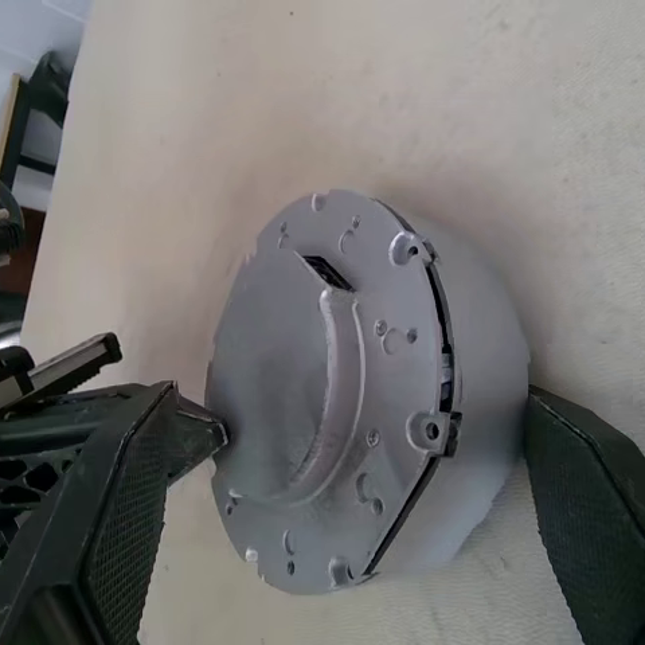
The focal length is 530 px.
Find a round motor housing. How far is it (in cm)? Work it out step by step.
Position in the image: (367, 372)
Opposite edges: (367, 198), (367, 578)
Apparent size = 578 - 198 = 380 px
True size ≈ 7.1 cm
Distance = focal length * true size / apparent size = 530 * 7.1 / 380 = 9.9 cm
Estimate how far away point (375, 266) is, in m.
0.10
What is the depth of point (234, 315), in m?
0.15
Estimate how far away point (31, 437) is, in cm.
13.6
